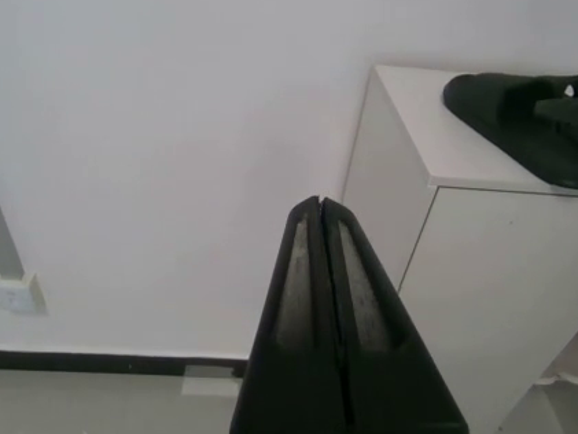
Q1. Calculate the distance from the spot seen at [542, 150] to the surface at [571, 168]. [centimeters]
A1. 3.1cm

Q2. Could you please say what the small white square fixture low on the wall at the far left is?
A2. A wall socket

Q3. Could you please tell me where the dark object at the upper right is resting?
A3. The dark object is on top of the white cabinet.

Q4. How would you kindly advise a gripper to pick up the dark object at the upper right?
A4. Grip its raised part gently and lift

